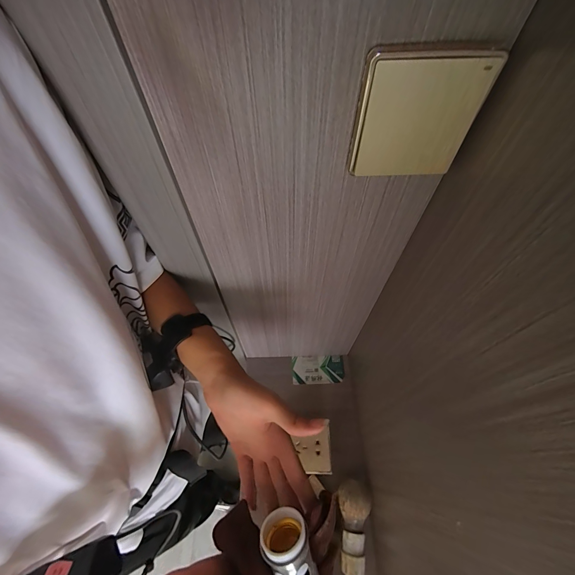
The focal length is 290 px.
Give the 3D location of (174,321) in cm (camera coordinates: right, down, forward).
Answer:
(-14.1, 4.2, 35.4)

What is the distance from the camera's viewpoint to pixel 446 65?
177 millimetres

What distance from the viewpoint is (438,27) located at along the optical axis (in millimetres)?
171

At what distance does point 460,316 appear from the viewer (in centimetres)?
23.9

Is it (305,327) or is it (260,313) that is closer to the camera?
(260,313)

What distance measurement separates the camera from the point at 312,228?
1.018 ft

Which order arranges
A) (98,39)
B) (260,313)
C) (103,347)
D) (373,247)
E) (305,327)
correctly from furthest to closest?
(305,327) > (260,313) > (373,247) > (103,347) > (98,39)

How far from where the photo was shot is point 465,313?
0.234 meters

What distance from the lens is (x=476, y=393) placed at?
21.9cm

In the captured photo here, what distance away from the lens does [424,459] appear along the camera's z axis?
1.403 feet

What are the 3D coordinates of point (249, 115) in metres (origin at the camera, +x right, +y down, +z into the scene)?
(-0.028, -0.126, 0.208)

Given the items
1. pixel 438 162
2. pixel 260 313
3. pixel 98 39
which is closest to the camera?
pixel 98 39

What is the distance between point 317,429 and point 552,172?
0.258 meters

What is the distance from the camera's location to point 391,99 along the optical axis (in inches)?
7.56

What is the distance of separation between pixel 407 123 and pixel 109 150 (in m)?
0.239

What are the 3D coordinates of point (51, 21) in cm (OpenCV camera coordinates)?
(-14.2, -15.9, 17.1)

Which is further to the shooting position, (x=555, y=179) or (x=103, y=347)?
(x=103, y=347)

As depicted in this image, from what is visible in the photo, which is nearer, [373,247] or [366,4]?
[366,4]

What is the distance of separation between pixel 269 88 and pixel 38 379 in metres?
0.272

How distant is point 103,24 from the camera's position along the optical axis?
0.173 metres

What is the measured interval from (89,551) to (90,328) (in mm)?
177

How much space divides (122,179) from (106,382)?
19.1 centimetres

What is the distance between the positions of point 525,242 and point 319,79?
0.546ft
